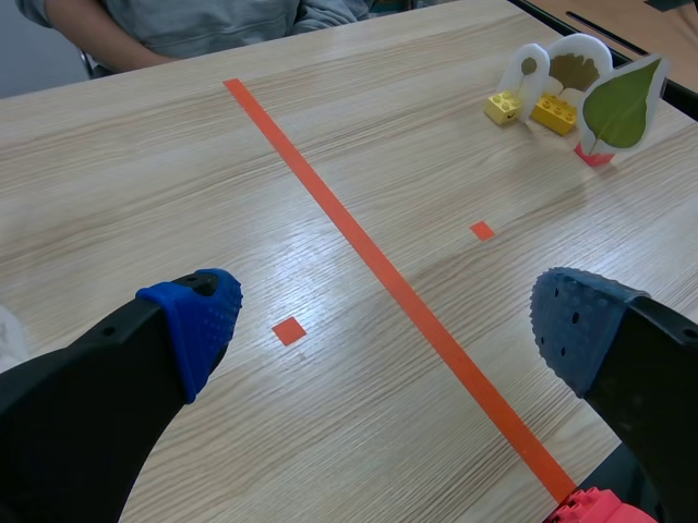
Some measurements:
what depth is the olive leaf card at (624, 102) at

Roughly 16.8 in.

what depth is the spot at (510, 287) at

Roughly 15.2 in.

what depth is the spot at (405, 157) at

Roughly 18.1 in.

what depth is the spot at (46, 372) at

Roughly 2.5 in.

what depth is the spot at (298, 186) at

Roughly 16.5 in.

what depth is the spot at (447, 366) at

Roughly 13.3 in.

